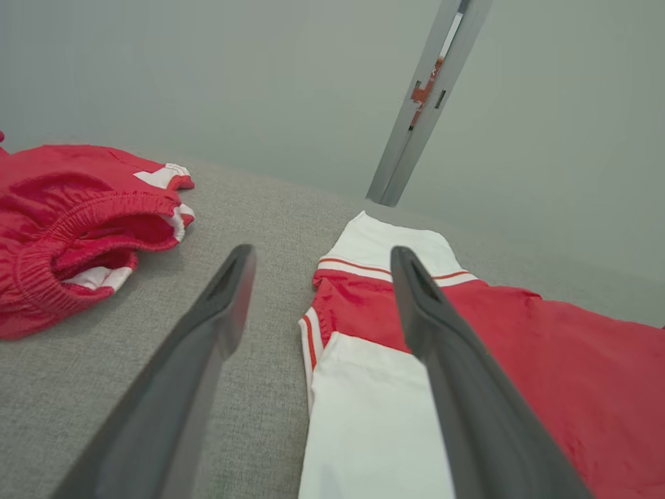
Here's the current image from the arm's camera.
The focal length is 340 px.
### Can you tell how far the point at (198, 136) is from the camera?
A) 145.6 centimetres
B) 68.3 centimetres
B

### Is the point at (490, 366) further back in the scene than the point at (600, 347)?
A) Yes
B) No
B

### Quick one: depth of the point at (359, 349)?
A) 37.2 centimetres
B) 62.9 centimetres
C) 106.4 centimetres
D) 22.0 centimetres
D

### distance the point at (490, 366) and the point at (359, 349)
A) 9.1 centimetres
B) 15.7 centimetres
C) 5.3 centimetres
B

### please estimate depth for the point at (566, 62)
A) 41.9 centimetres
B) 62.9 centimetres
B

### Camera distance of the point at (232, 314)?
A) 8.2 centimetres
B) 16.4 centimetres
A

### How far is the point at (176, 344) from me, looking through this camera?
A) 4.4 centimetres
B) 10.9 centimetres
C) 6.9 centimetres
C

